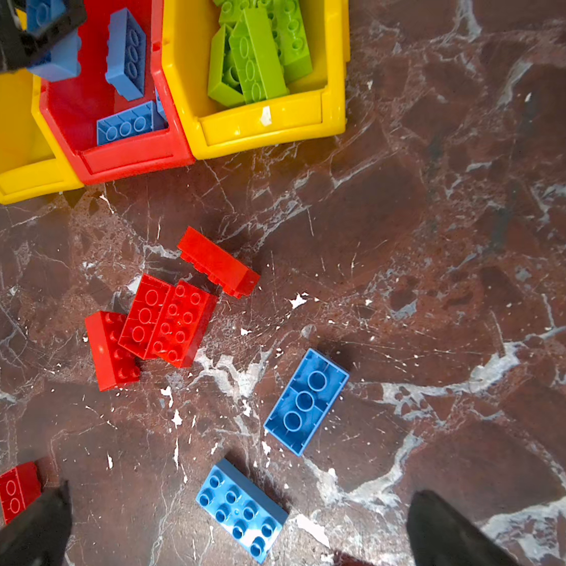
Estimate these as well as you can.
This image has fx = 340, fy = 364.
Question: An arm moving in from the image's left side grabs the first object it reaches horizontally. Which is it, the lime green brick @ column 221, row 92 or the blue brick @ column 309, row 396?
Answer: the lime green brick

Question: Cropping away the upper part of the picture bit by bit, which of the lime green brick @ column 221, row 92 or the blue lego @ column 231, row 498 is the last to remain?
Answer: the blue lego

Question: Sweeping across the picture rightward, which of the blue brick @ column 309, row 396 or the lime green brick @ column 221, row 92 gets touched last?
Answer: the blue brick

